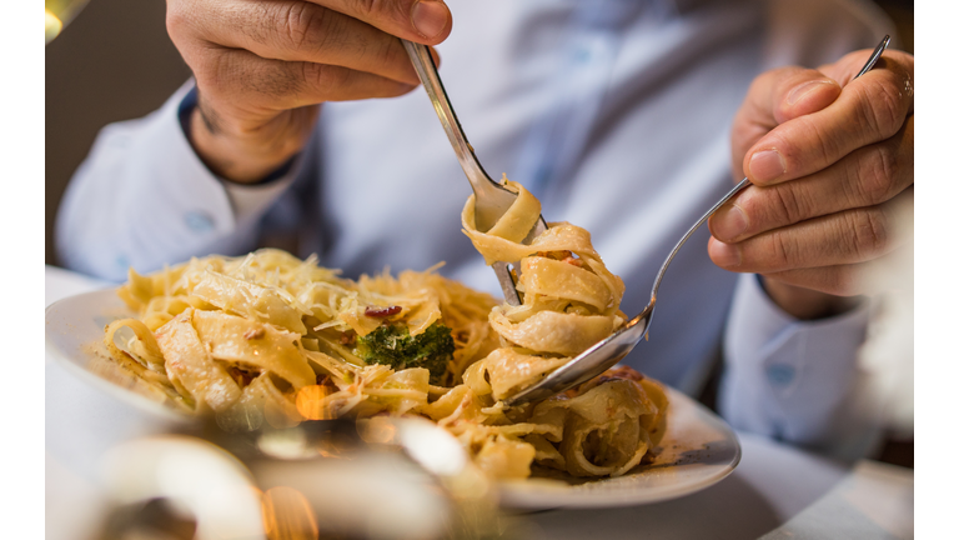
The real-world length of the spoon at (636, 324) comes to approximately 0.186 m.
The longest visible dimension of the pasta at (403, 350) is 0.218 m.
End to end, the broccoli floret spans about 0.041 m.
